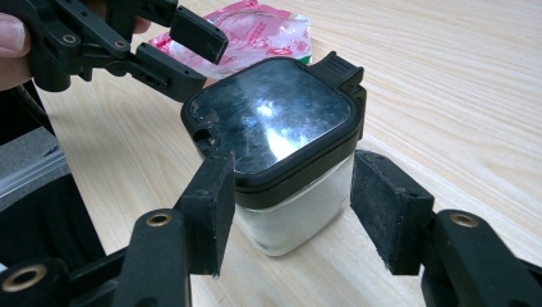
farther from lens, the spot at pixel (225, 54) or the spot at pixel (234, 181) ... The spot at pixel (225, 54).
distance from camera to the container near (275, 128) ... 0.125 meters.
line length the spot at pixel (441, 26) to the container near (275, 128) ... 0.310 meters.
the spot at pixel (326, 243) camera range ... 0.176 meters.
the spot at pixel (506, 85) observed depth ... 0.247 meters.
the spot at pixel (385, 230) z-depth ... 0.078 meters.
